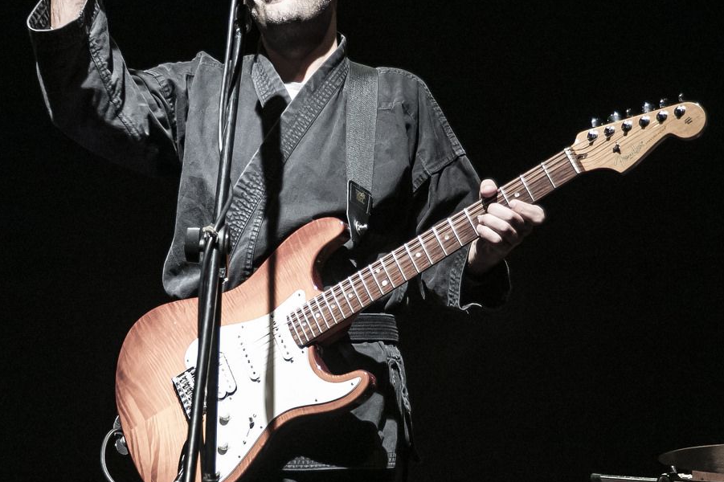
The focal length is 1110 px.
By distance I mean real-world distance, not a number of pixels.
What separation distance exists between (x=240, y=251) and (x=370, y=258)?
0.77 feet

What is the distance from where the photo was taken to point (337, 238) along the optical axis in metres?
1.86

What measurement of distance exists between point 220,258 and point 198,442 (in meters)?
0.26

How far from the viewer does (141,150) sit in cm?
206

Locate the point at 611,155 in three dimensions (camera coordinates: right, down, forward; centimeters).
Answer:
(45, -15, 203)

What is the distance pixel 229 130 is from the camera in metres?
1.59

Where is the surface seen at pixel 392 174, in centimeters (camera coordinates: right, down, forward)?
(5, -12, 198)

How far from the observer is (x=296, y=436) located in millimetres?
1816

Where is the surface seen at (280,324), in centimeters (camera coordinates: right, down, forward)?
(-13, 14, 183)

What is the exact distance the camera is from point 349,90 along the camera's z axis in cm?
204

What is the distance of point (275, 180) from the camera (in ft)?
6.43

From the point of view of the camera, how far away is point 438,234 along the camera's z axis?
1.90 m

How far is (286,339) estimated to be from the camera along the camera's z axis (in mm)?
1816

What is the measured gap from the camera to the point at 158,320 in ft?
6.19
